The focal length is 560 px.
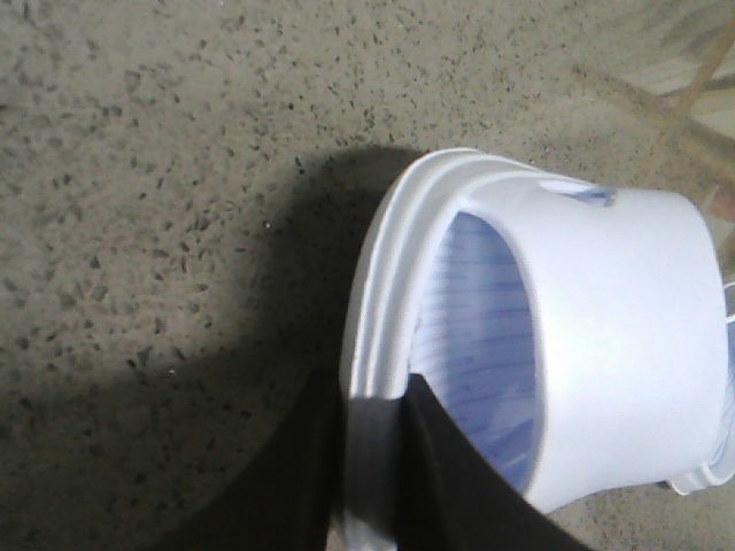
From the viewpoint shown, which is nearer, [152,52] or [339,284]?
[152,52]

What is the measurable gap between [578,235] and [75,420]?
110mm

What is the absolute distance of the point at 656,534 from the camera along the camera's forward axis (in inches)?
11.39

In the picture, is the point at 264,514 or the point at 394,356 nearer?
the point at 264,514

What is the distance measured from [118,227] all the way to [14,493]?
0.05 meters

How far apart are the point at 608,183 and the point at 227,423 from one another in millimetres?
255

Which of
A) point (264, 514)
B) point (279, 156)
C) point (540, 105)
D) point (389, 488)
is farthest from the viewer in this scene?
point (540, 105)

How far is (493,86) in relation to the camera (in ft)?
0.77

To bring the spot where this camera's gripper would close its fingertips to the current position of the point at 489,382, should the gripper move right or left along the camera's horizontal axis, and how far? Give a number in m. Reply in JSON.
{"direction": "right", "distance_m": 0.031}

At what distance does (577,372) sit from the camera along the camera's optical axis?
4.69 inches

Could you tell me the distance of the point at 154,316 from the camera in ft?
0.39

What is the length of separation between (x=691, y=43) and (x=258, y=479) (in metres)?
0.54

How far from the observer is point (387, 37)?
0.19m

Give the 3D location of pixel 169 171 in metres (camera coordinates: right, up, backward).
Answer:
(-0.044, 0.018, -0.127)

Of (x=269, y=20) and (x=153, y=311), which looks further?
(x=269, y=20)

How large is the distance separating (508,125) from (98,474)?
0.20 m

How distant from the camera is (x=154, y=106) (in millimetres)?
127

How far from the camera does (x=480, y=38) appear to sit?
233 millimetres

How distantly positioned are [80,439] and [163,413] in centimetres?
1.6

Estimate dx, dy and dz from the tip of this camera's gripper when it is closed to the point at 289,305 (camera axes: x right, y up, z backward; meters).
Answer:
(-0.020, 0.019, -0.029)

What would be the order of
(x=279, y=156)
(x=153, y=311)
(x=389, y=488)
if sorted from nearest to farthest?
(x=389, y=488), (x=153, y=311), (x=279, y=156)

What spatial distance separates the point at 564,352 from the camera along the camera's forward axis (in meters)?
0.12

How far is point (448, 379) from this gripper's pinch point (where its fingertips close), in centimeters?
3.1

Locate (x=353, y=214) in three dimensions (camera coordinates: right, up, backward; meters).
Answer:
(-0.004, 0.011, -0.166)

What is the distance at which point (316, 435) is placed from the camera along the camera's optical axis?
86 mm

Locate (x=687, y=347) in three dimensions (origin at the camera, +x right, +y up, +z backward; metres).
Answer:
(0.074, -0.022, -0.133)

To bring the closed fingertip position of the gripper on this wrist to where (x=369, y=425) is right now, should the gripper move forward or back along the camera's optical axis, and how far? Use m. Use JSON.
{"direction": "back", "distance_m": 0.020}
